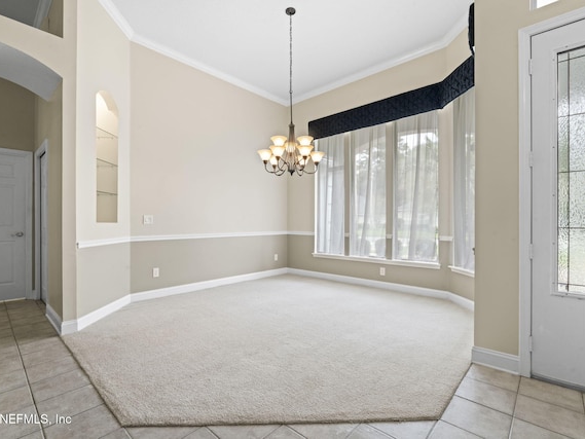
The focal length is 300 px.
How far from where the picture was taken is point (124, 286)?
12.5 feet

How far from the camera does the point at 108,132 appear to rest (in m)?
3.70

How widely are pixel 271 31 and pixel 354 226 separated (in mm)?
3180

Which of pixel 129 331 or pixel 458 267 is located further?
pixel 458 267

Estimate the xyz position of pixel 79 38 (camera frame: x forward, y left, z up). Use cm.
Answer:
(302, 220, 187)

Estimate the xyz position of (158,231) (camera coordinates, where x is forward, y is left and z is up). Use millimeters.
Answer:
(4194, 1906, -174)

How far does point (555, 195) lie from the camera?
2041mm

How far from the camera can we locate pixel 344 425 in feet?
5.37

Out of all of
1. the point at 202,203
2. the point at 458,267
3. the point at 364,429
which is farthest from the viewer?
the point at 202,203

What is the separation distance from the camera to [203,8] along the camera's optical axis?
340 cm

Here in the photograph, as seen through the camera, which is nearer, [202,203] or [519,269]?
[519,269]

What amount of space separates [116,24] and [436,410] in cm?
498

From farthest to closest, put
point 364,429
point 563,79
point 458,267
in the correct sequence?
point 458,267 → point 563,79 → point 364,429

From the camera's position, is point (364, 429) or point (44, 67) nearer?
point (364, 429)

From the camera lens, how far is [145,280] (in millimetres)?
4078

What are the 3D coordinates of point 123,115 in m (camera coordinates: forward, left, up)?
(3.80, 2.18, 1.34)

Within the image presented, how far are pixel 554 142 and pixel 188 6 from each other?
12.3 ft

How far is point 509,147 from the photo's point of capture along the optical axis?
2191mm

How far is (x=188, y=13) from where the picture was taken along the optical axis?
137 inches

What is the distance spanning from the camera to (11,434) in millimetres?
1533

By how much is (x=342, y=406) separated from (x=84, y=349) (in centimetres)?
223

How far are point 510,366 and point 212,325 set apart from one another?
2.62 metres

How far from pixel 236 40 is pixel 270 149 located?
1588mm
